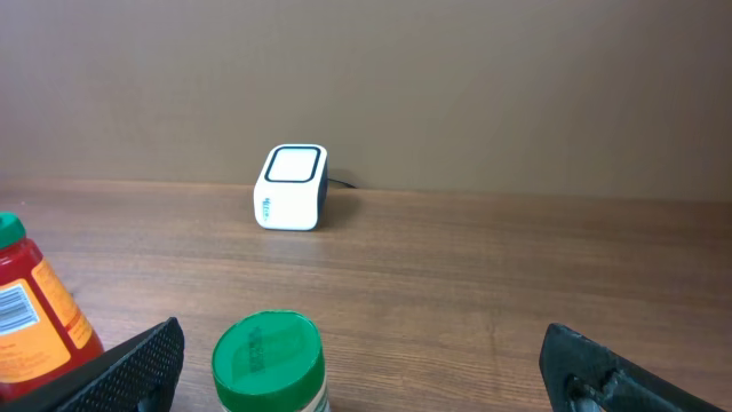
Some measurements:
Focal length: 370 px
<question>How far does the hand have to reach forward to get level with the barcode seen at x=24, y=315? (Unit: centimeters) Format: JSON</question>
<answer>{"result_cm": 11.3}</answer>
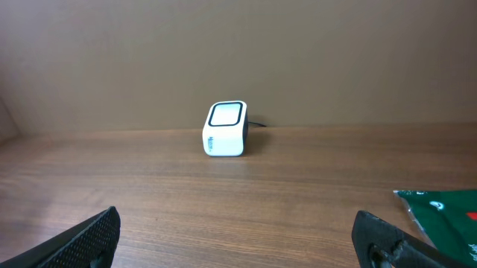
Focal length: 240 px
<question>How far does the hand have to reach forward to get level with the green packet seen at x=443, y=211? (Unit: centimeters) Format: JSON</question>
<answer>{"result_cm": 17.0}</answer>
